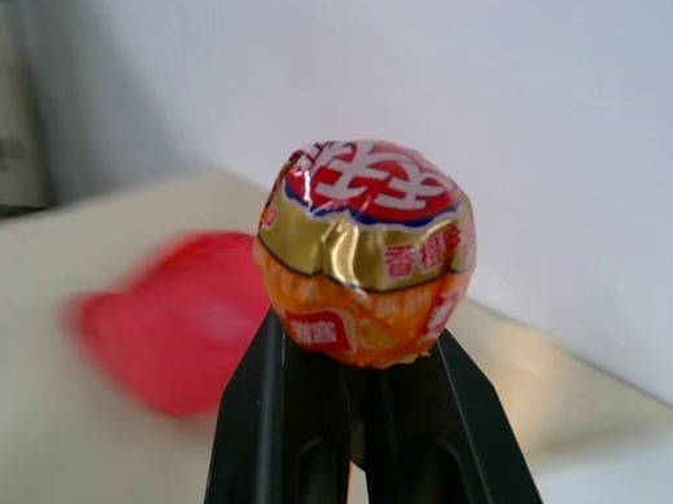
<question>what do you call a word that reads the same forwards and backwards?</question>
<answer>a palindrome</answer>
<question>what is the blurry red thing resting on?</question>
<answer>a pale, cream-coloured surface</answer>
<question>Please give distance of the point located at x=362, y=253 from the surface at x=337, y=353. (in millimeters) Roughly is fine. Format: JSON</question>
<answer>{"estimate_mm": 14}</answer>
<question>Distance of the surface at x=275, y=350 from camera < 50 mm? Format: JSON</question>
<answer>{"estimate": false}</answer>
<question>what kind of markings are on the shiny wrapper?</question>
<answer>It has Chinese characters printed on it, over red, gold and orange areas.</answer>
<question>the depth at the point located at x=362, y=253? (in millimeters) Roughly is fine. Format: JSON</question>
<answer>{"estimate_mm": 59}</answer>
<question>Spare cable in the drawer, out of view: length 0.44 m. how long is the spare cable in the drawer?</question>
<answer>The spare cable is 0.44 m long.</answer>
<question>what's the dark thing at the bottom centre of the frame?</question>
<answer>It's a black gripper, with its fingers pointing up into the view.</answer>
